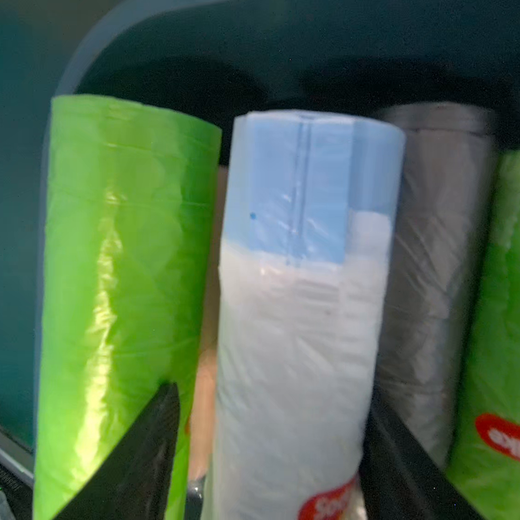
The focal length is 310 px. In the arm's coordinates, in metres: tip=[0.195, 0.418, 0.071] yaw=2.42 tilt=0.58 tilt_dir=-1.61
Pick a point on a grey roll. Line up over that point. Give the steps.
Grey roll: pixel (450, 163)
Where the gripper would land: (268, 411)
Error right in the picture ≈ 0.048 m
Error up in the picture ≈ 0.069 m
Picture right, in the arm's axes = (cos(yaw), sin(yaw)) = (cos(2.42), sin(2.42)) = (-0.751, 0.661)
Picture up, in the arm's axes = (-sin(yaw), cos(yaw)) = (-0.661, -0.751)
Move = error right × picture right + error up × picture up = 0.048 × (-0.751, 0.661) + 0.069 × (-0.661, -0.751) = (-0.082, -0.020) m
Target = tip + move = (0.195, 0.418) + (-0.082, -0.020) = (0.113, 0.398) m
Distance to move = √((-0.082)² + (-0.020)²) = 0.084 m
Lined up already (within 0.02 m)? 0.084 ≥ 0.02, so no
